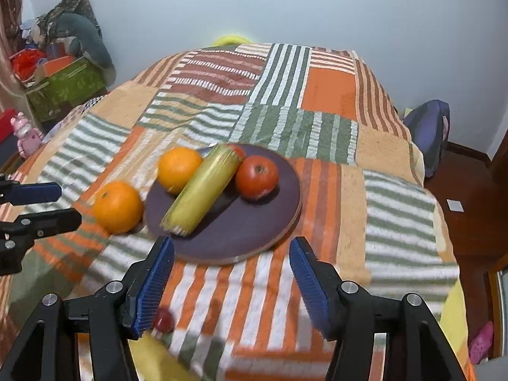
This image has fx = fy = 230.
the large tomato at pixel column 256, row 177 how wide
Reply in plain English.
I'd estimate 5.1 cm.
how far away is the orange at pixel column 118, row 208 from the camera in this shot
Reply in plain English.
It's about 24.3 cm away.
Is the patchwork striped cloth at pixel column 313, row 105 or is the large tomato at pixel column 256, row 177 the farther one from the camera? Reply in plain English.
My answer is the patchwork striped cloth.
